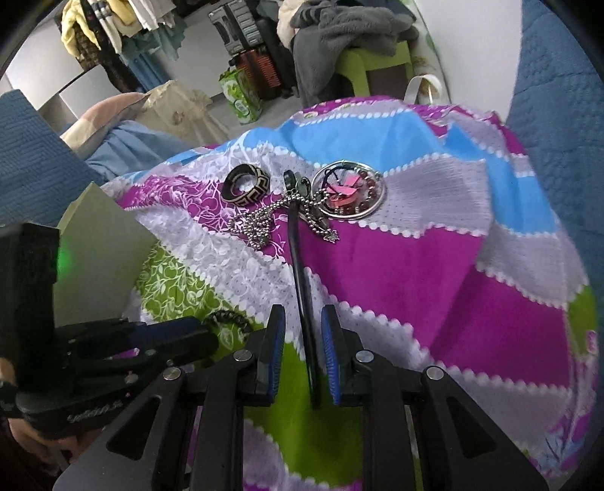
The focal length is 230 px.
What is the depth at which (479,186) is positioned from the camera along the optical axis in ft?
0.33

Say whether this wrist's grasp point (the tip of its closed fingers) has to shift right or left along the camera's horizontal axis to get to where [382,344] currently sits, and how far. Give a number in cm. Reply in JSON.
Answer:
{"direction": "right", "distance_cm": 4.9}

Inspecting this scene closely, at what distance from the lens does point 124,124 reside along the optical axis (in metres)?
0.42

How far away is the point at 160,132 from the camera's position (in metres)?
0.49

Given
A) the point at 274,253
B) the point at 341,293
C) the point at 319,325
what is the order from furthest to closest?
the point at 274,253 > the point at 341,293 > the point at 319,325

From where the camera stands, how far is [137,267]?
21.9 centimetres

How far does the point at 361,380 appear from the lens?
0.07m

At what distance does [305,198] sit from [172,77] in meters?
2.65

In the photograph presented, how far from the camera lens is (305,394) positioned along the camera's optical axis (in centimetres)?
11.4

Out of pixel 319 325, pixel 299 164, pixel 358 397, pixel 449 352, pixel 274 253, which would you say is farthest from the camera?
pixel 299 164

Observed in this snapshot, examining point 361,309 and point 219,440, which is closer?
point 219,440

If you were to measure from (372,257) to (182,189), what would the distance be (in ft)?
0.70

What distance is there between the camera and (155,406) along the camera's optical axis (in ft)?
0.17

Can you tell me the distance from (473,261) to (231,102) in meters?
1.47

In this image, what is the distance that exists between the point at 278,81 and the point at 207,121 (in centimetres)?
85.5

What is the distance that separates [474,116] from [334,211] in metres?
0.19

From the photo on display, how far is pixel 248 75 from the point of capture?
3.794ft

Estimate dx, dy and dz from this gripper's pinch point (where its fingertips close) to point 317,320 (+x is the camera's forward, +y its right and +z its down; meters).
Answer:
(0.001, 0.009, 0.003)

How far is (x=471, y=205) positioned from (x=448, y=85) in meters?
0.63

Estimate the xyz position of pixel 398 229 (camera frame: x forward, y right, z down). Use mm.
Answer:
(161, 73, -17)

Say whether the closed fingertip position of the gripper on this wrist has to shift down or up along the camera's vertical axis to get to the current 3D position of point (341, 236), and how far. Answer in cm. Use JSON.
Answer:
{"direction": "up", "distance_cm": 4.8}

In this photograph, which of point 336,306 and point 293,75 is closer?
point 336,306

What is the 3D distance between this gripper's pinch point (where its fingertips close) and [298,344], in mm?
22

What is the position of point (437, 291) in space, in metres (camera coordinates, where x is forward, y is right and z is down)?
(0.099, 0.068, 0.020)

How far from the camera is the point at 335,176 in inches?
7.72

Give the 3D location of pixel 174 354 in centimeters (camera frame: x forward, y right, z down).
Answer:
(11.2, -7.3, 6.0)
